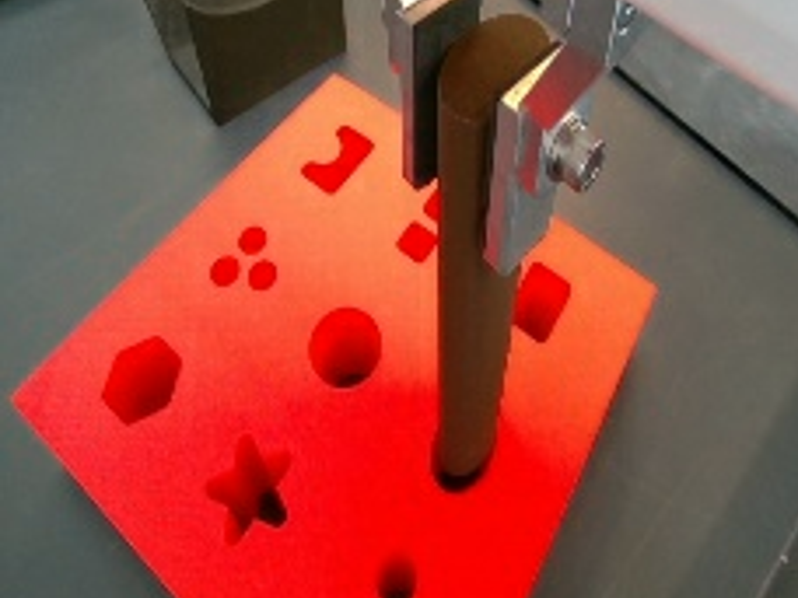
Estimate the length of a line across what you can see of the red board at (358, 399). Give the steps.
Physical size: about 22.6 cm
Opposite edges: (182, 228), (538, 574)
Size in the image = sqrt((538 - 182)^2 + (574 - 228)^2) = 496 px
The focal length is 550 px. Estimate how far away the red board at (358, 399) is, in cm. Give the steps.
Depth = focal length * physical size / size in the image = 550 * 22.6 / 496 = 25.1 cm
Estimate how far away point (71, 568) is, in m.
0.27
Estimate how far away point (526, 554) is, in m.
0.23
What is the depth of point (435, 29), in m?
0.12
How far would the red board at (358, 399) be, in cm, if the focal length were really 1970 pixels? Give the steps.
Depth = focal length * physical size / size in the image = 1970 * 22.6 / 496 = 89.8 cm
